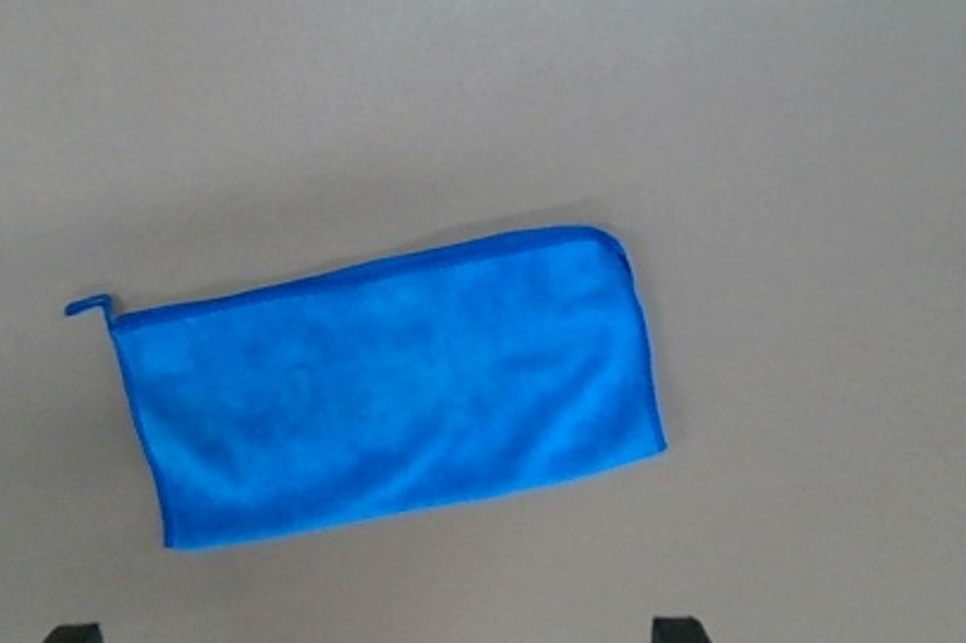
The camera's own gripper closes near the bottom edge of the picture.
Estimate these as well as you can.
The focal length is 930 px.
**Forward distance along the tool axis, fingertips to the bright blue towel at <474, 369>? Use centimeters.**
Around 36 centimeters.

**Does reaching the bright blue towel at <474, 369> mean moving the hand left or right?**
Right.

